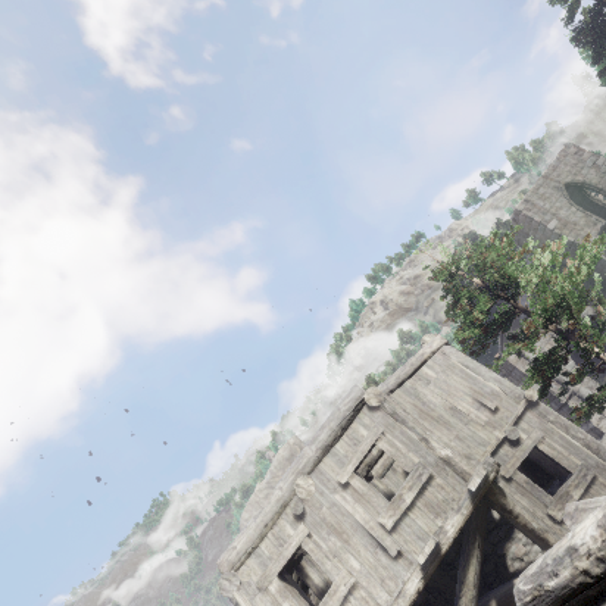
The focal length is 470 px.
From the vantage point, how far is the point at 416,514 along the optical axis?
9.54 metres

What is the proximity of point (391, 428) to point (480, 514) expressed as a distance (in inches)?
88.9

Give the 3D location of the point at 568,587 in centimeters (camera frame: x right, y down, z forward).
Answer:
(204, 212, 366)

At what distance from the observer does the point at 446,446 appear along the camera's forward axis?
973cm

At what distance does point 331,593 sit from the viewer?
9.59 metres

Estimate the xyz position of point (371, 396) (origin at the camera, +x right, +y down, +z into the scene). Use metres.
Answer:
(1.58, 1.95, 10.49)

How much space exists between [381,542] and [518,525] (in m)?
2.77

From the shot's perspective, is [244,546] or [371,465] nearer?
[244,546]

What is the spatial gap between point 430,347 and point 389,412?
312cm

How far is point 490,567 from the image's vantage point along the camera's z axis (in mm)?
10668

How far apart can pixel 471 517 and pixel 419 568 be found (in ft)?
4.34

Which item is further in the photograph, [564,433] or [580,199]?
[580,199]

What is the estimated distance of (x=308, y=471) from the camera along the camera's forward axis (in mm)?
10470

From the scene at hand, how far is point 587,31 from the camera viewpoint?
17320mm

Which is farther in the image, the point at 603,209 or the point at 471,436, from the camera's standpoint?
the point at 603,209

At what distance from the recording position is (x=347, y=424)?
10548 millimetres

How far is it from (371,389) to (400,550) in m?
3.00

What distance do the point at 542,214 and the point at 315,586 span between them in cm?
2164

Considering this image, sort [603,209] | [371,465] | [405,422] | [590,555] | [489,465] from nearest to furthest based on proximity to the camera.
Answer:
[590,555] < [489,465] < [405,422] < [371,465] < [603,209]

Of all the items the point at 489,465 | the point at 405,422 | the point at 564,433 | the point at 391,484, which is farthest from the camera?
the point at 391,484

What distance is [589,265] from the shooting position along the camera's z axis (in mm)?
13168

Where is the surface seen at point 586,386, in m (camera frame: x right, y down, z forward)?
(15.16, 4.33, 24.01)

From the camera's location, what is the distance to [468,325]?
1545 centimetres
